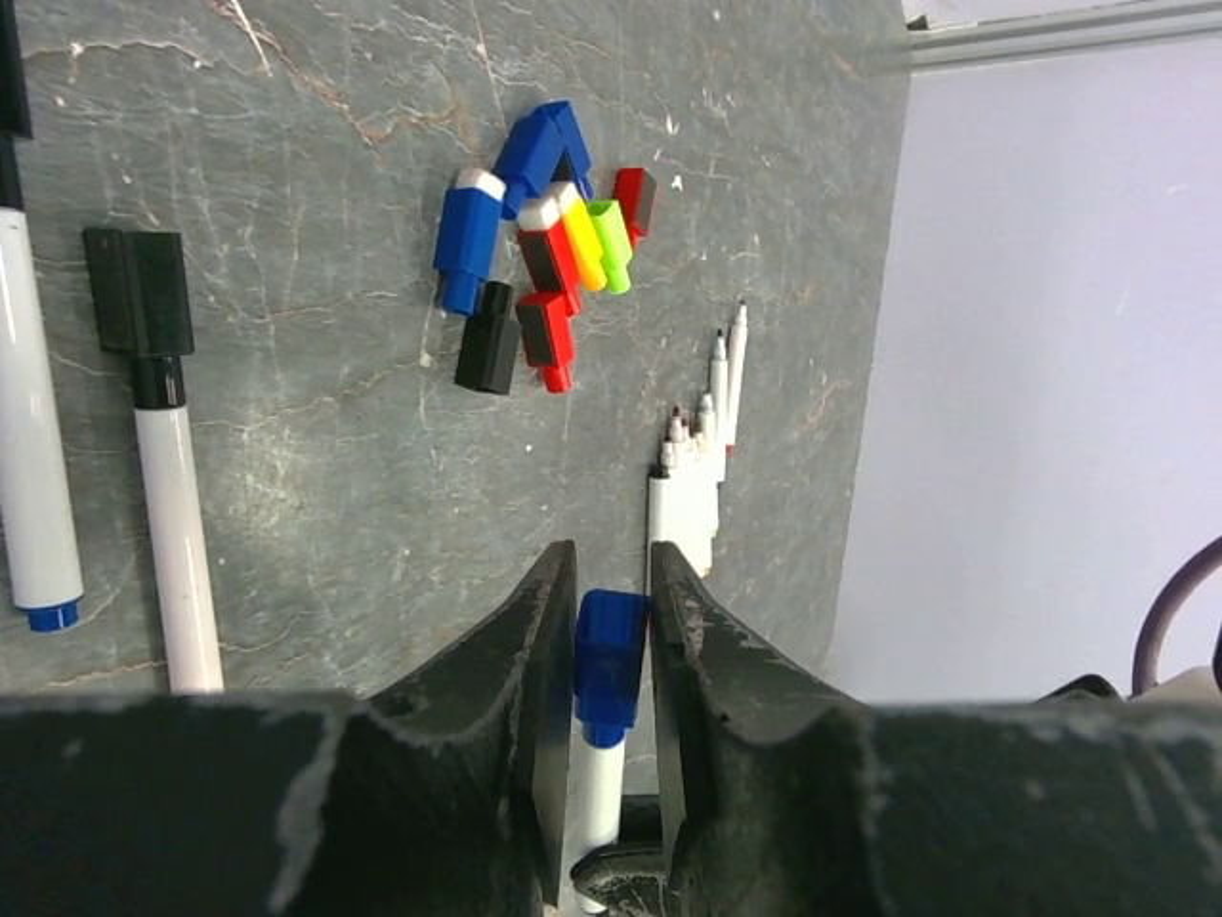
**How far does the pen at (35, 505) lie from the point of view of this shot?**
Approximately 13cm

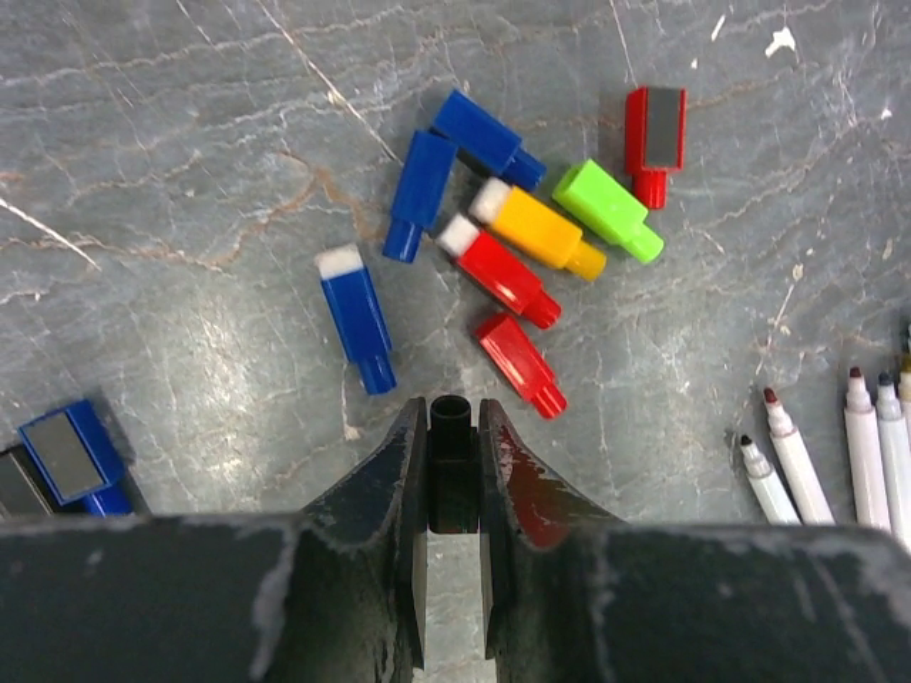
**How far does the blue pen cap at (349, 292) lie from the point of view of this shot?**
Approximately 14cm

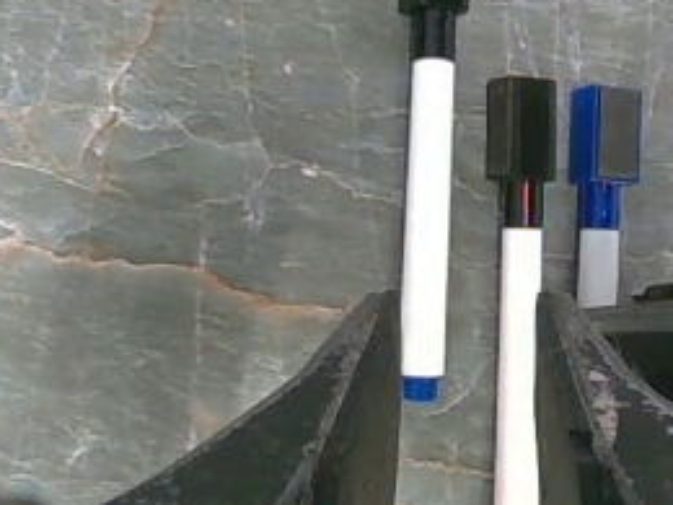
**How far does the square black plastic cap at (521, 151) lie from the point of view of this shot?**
Approximately 22cm

